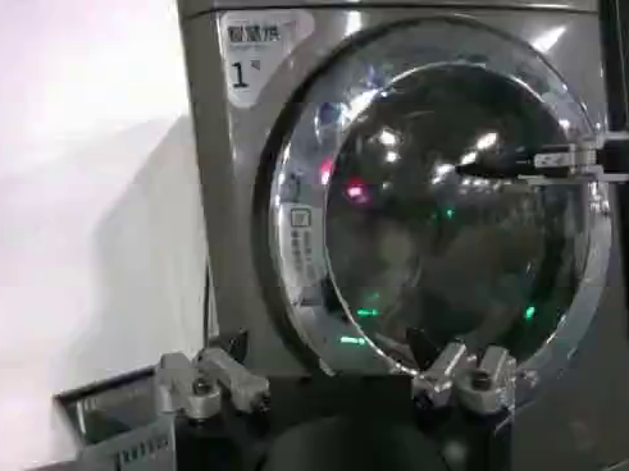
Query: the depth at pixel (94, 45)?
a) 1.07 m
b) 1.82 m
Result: a
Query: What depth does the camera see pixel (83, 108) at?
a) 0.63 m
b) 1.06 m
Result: b
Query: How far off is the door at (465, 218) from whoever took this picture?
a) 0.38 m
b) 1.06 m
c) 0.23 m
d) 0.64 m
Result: d
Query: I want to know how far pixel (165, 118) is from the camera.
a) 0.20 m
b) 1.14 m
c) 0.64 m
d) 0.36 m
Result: b
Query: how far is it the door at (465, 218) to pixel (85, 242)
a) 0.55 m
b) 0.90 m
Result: b
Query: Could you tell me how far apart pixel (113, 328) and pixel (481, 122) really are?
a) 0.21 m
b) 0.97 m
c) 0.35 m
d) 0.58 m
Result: b
